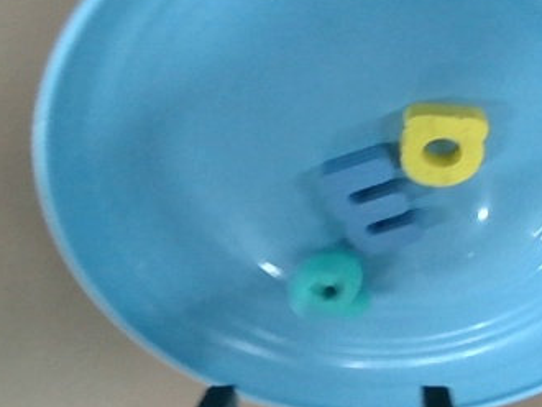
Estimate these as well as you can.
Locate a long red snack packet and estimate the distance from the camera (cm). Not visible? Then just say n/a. n/a
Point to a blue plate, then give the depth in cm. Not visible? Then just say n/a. (x=166, y=25), 16.6cm
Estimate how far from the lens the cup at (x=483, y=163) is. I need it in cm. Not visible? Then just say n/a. n/a
